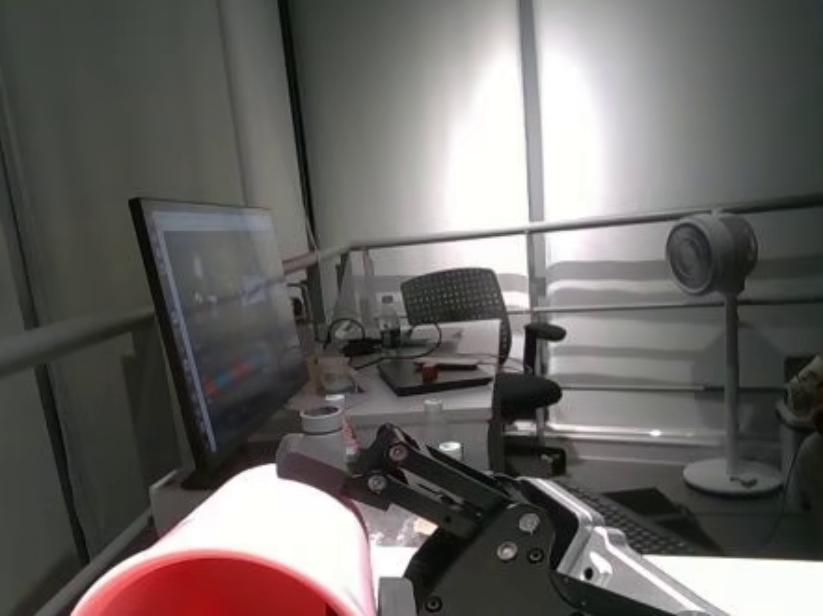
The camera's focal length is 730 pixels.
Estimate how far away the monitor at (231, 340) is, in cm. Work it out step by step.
Actual span ≈ 36.1 cm
Opposite edges: (198, 203), (254, 430)
Span in the image = √((254 - 198)² + (430 - 203)²) = 234 px
Depth = focal length · actual span / span in the image = 730 · 36.1 / 234 = 112.6 cm
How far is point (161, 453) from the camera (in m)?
1.313
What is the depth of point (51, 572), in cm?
124.6
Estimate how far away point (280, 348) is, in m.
1.458
